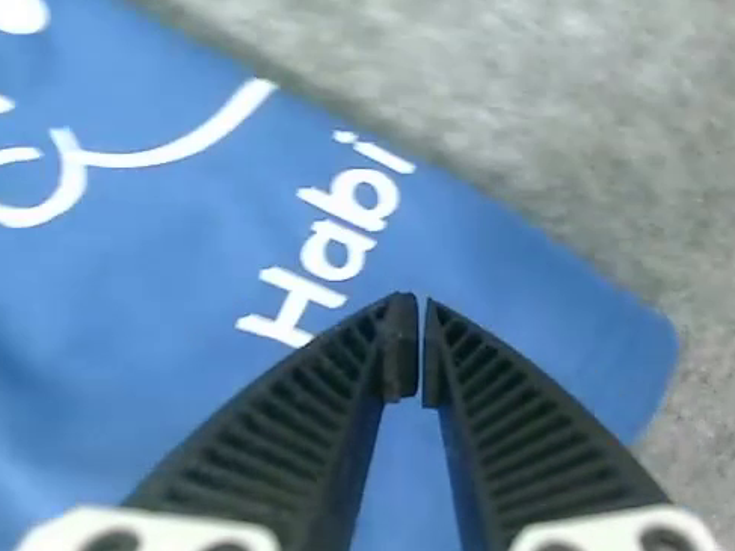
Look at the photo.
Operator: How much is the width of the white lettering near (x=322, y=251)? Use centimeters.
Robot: 1.5 cm
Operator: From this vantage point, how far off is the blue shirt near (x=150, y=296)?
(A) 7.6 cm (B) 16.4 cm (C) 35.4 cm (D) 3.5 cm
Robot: B
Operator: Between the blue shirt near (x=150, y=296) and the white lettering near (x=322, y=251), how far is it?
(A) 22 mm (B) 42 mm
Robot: B
